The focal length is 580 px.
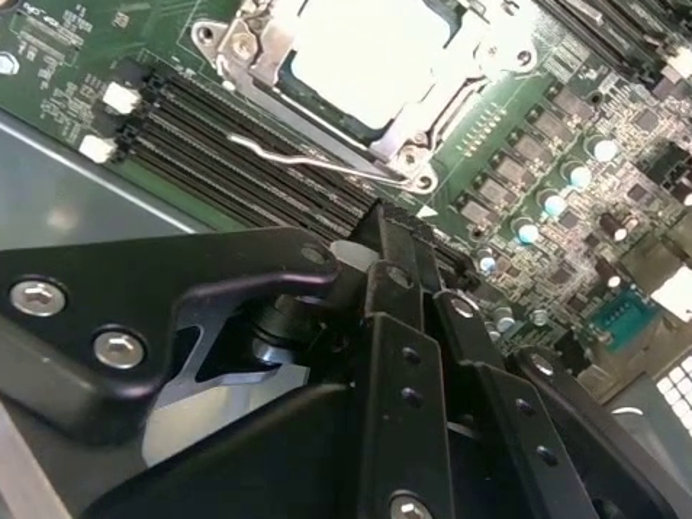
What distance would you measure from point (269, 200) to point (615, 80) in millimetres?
137

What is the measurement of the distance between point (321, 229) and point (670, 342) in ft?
0.492

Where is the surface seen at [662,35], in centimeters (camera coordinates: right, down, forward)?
(10.7, -7.6, 19.2)

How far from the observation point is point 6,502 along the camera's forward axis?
2.87 inches

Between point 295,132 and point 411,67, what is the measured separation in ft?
0.159

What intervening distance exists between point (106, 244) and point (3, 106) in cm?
15.7

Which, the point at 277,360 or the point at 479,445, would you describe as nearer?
the point at 479,445

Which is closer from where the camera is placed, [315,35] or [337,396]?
[337,396]

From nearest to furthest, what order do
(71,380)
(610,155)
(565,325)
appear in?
(71,380), (610,155), (565,325)

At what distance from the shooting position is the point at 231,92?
0.674ft

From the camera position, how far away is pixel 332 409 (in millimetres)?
86

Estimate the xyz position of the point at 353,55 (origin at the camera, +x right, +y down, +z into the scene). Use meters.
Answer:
(0.002, -0.069, 0.194)

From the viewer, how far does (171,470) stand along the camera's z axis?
0.065m

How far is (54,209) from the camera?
8.21 inches

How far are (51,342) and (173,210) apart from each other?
0.541 ft

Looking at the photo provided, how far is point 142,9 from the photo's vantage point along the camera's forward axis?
0.194m

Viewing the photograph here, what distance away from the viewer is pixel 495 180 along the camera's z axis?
0.222 metres

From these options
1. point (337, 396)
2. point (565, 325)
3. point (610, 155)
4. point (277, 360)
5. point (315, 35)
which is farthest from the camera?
point (565, 325)

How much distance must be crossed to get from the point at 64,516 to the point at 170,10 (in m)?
0.175

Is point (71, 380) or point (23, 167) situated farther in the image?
point (23, 167)

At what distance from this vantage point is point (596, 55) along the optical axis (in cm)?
20.3

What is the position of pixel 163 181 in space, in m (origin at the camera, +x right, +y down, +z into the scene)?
(-0.070, -0.030, 0.222)

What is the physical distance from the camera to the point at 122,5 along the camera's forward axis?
0.193m
